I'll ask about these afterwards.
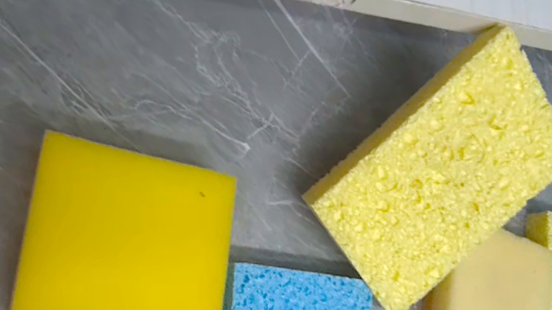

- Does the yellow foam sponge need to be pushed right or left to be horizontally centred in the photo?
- left
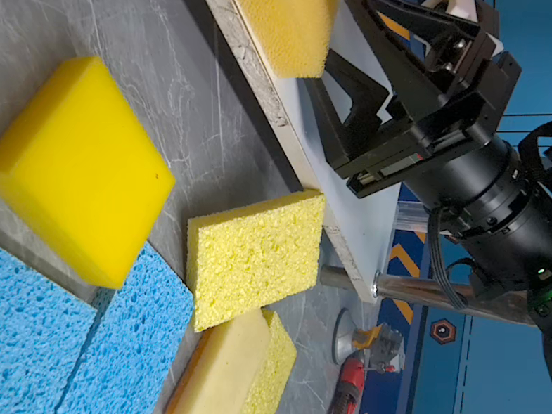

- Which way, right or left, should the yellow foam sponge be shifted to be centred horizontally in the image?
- right
